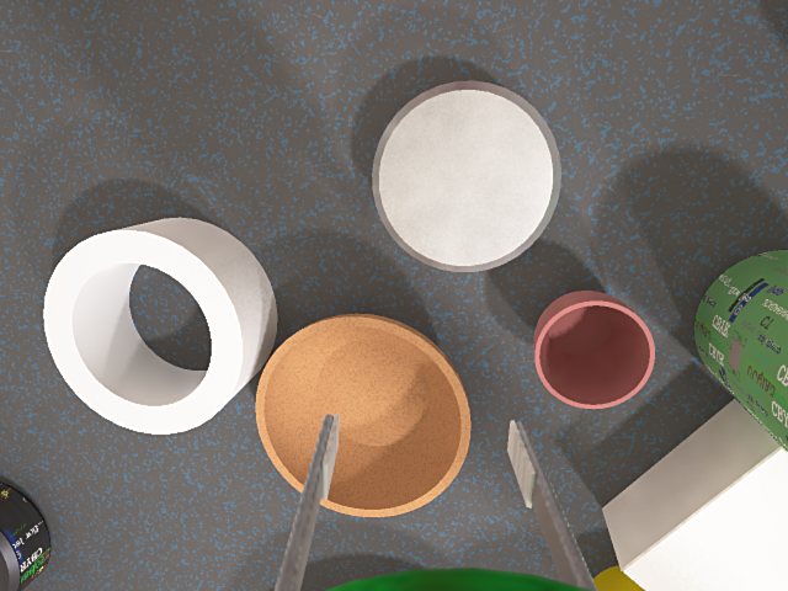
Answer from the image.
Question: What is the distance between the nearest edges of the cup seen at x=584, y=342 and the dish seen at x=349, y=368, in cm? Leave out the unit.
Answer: 4

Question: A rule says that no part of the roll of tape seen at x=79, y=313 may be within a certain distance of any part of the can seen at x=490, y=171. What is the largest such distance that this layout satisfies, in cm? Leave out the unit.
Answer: 8

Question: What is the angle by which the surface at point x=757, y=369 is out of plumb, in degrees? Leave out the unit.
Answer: 0

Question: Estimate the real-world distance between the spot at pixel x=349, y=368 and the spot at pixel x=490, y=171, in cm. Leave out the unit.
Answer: 14

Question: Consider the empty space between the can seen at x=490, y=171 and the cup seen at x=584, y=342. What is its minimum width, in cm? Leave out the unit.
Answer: 3

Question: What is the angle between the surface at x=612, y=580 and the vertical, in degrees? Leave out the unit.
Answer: 6

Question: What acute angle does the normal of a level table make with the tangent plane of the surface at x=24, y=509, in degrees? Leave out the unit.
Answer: 1

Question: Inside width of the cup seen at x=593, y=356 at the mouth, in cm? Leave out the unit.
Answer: 5

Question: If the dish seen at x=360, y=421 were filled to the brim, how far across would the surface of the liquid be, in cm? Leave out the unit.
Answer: 10

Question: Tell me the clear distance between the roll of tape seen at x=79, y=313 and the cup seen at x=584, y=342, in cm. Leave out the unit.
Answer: 14

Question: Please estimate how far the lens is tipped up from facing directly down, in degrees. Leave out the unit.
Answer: 18

